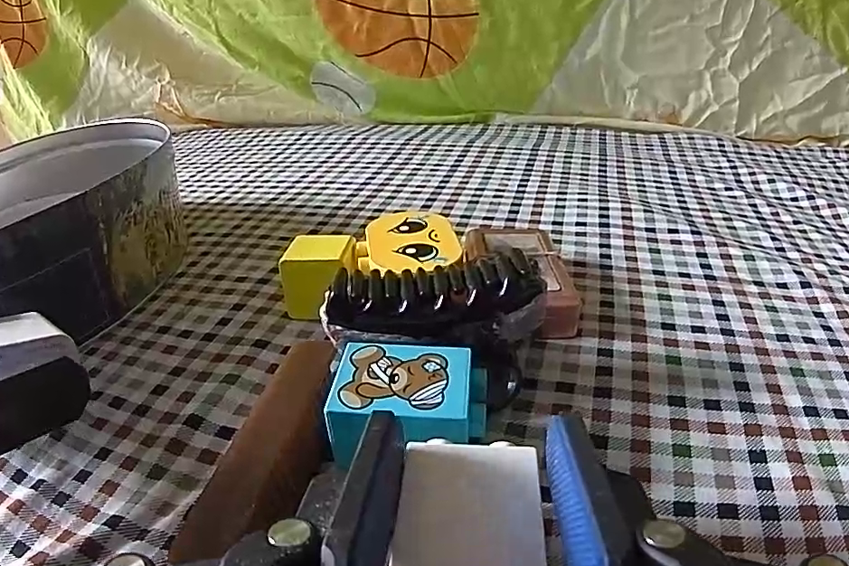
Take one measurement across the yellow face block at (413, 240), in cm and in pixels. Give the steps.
Physical size ≈ 4.0 cm
Endpoints: (362, 243), (458, 238)
Apparent size = sqrt((458 - 362)^2 + (243 - 238)^2) = 96 px
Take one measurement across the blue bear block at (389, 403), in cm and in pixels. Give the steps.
Physical size ≈ 4.2 cm
Endpoints: (324, 405), (482, 401)
Apparent size = sqrt((482 - 324)^2 + (405 - 401)^2) = 158 px
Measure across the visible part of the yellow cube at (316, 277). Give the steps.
Physical size ≈ 3.6 cm
Endpoints: (316, 234), (316, 318)
Apparent size = 318 - 234 = 84 px
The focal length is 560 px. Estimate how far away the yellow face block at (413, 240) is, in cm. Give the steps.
Depth = focal length * physical size / apparent size = 560 * 4.0 / 96 = 23.3 cm
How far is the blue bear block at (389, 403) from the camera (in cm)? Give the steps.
Depth = focal length * physical size / apparent size = 560 * 4.2 / 158 = 14.9 cm
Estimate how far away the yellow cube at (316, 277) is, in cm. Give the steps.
Depth = focal length * physical size / apparent size = 560 * 3.6 / 84 = 24.0 cm
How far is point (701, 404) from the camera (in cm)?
18.3
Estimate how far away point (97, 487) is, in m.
0.14
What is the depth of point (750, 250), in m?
0.28
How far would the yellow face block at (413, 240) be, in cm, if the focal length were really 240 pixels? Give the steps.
Depth = focal length * physical size / apparent size = 240 * 4.0 / 96 = 10.0 cm
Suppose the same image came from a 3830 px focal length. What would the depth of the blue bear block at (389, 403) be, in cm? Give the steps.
Depth = focal length * physical size / apparent size = 3830 * 4.2 / 158 = 101.8 cm
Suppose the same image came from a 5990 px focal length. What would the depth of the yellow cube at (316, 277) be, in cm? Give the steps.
Depth = focal length * physical size / apparent size = 5990 * 3.6 / 84 = 256.7 cm
